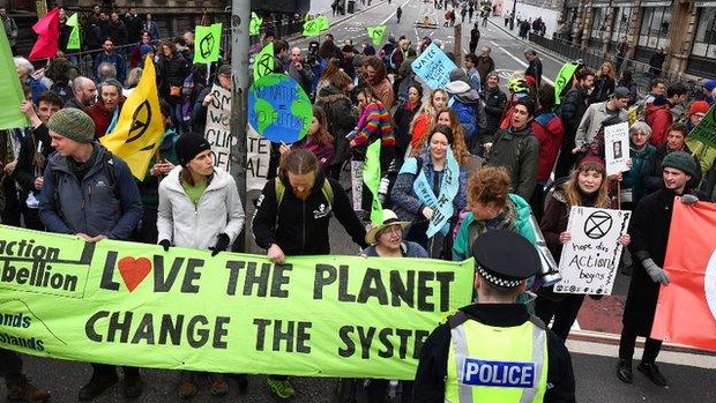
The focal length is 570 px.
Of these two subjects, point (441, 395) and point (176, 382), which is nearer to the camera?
point (441, 395)

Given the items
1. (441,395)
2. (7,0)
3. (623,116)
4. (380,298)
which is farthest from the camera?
(7,0)

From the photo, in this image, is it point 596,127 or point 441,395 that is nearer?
point 441,395

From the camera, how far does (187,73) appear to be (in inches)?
464

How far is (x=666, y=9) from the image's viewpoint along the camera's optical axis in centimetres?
3198

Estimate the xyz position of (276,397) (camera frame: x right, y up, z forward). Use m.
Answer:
(-0.61, -1.48, 4.37)

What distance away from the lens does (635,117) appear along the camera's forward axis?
9.12 metres

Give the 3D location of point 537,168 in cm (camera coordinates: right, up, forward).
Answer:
(195, 36, 613)

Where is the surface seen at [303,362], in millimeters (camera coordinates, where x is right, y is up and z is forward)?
(-362, -1069, 3843)

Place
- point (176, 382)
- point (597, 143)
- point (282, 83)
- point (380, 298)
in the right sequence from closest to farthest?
1. point (380, 298)
2. point (176, 382)
3. point (282, 83)
4. point (597, 143)

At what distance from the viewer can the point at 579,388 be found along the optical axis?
4646mm

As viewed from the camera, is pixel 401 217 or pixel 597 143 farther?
pixel 597 143

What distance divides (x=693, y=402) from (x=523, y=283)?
343 cm

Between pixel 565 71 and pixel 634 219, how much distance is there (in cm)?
699

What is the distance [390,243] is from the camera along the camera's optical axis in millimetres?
4022

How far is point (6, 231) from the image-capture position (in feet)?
13.3

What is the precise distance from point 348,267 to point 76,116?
2.08 metres

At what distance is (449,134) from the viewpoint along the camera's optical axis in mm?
5496

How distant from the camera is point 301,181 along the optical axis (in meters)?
3.92

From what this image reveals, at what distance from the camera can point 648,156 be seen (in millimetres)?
6474

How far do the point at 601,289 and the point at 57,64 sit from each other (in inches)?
299

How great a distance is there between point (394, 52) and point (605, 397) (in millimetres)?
12484

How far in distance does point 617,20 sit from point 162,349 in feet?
145
